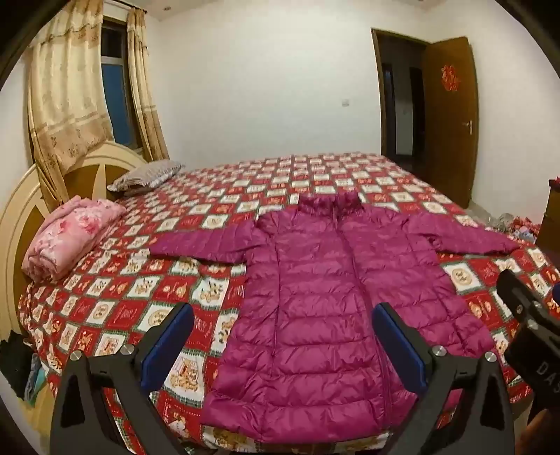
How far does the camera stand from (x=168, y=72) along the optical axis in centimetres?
150.6

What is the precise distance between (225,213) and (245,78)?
6.017ft

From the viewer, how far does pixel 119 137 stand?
1296 mm

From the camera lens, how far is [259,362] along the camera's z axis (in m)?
0.261

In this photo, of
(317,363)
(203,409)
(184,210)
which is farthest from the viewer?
(184,210)

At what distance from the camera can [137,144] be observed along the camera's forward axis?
1.539 m

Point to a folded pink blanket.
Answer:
(67, 238)

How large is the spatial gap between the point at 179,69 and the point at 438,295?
103.01 inches

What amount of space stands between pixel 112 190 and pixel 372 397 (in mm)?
1740

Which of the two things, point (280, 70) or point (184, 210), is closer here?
point (184, 210)

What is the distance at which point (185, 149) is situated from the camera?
2.006 meters

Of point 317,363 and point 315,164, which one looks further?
point 315,164

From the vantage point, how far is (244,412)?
195 millimetres

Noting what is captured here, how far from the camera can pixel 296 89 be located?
1.822 meters

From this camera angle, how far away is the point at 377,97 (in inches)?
73.38

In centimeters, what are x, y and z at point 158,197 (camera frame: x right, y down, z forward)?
(-70.4, -25.1, 106.6)

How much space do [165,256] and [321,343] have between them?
470 millimetres

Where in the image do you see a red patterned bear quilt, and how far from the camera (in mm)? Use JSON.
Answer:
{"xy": [116, 308], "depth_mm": 362}

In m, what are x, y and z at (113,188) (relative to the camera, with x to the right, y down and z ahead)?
(-1.212, -0.380, 1.170)

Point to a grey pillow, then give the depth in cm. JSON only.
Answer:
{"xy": [147, 175], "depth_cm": 122.3}
